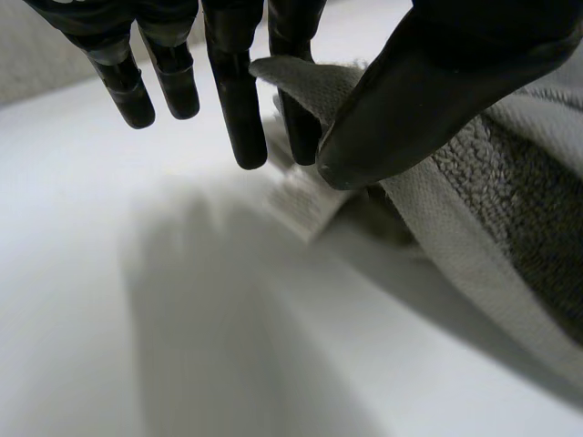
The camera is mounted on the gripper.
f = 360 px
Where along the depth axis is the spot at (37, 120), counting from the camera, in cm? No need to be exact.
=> About 42 centimeters.
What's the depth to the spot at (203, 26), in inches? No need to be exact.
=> About 24 inches.
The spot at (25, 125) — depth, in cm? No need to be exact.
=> About 42 centimeters.
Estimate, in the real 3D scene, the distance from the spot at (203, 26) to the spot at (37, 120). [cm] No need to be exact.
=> About 31 centimeters.
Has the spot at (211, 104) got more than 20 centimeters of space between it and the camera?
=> Yes.
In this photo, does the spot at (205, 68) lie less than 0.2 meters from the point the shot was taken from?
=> No.
